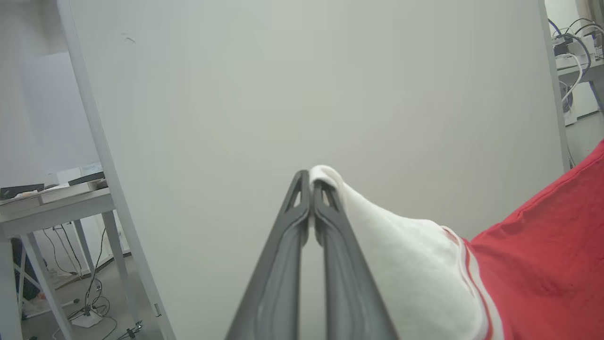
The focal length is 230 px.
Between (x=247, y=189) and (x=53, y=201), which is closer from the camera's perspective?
(x=247, y=189)

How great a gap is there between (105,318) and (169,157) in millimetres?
1618

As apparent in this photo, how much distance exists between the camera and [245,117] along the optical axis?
20.78 inches

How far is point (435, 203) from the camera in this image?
23.81 inches

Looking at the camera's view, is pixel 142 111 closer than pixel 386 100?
Yes

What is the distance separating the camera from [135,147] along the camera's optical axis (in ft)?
1.634

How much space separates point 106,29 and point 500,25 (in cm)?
96.6

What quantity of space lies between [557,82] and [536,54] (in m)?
0.105

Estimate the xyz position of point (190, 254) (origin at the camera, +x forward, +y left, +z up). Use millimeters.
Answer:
(544, 266, -223)

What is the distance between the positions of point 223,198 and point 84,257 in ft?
7.698

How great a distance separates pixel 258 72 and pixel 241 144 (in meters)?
0.171

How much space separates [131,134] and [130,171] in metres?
0.083

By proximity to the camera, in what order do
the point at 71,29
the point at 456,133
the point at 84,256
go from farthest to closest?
the point at 84,256, the point at 456,133, the point at 71,29

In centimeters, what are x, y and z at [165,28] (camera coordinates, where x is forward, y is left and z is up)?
(48.9, 29.5, 29.1)

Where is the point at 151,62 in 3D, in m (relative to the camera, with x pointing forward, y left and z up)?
(0.493, 0.327, 0.218)

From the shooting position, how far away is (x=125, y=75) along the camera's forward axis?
1.578 ft

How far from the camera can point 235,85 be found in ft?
1.703

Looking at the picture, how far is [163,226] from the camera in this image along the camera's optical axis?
0.535m

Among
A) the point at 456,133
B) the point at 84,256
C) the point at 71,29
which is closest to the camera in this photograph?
the point at 71,29

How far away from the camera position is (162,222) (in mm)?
534

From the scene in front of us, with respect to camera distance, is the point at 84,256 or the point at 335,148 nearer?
the point at 335,148

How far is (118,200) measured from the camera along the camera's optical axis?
51.8cm

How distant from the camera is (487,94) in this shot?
0.606 metres
